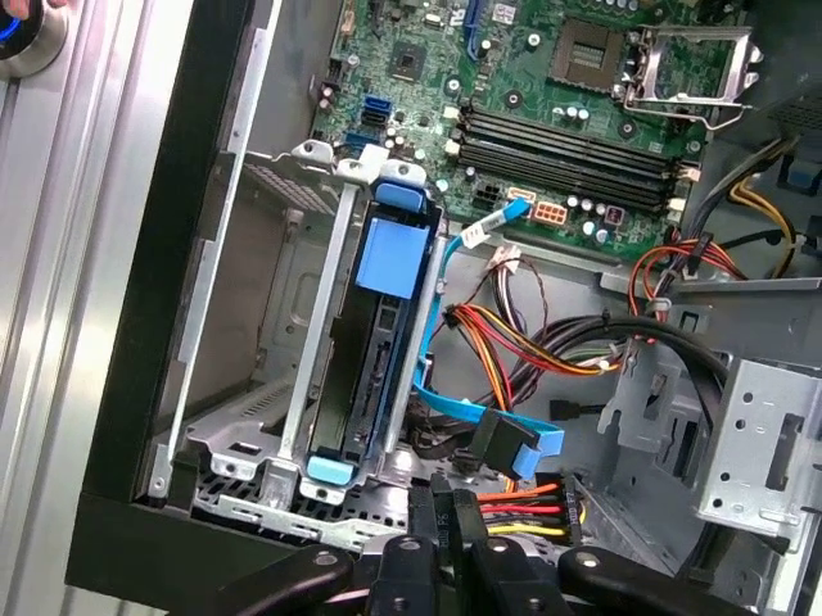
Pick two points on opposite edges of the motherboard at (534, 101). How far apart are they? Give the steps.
True size ≈ 24.4 cm
Endpoints: (330, 58), (705, 138)
Size in the image = sqrt((705 - 330)^2 + (138 - 58)^2) = 383 px
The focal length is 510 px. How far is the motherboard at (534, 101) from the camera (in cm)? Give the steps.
Depth = focal length * true size / size in the image = 510 * 24.4 / 383 = 32.5 cm
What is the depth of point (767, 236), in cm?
33.1
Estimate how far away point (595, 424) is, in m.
0.345
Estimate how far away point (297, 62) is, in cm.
27.8
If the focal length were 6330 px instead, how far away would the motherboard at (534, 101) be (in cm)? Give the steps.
Depth = focal length * true size / size in the image = 6330 * 24.4 / 383 = 403.3 cm
